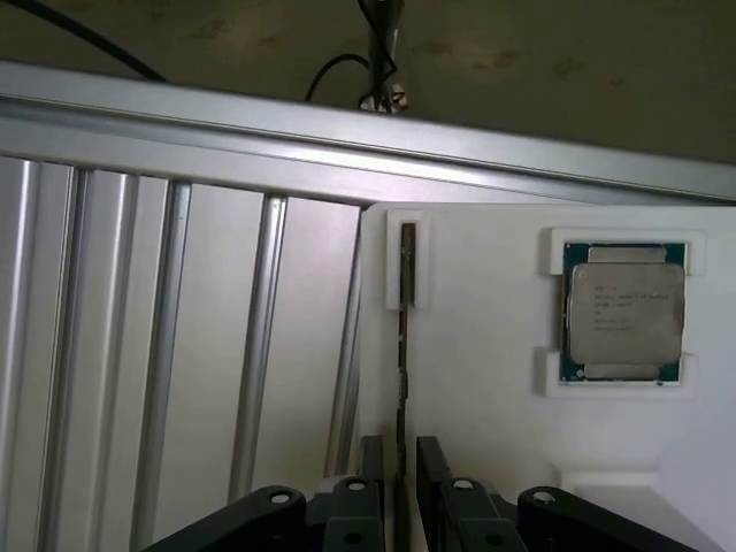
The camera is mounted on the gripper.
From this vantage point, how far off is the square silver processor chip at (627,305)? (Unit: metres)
Approximately 0.164 metres.

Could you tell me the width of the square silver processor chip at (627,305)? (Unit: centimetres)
It's about 4.1 centimetres across.

